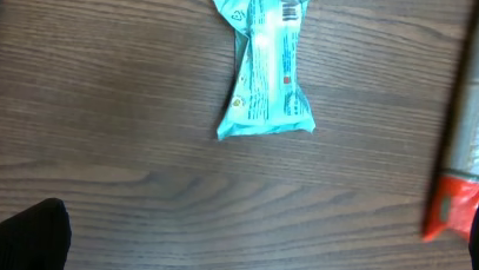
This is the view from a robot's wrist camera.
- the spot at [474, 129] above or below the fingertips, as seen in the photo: Above.
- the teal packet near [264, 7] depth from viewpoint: 0.303 m.
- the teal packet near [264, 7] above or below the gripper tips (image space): Above.
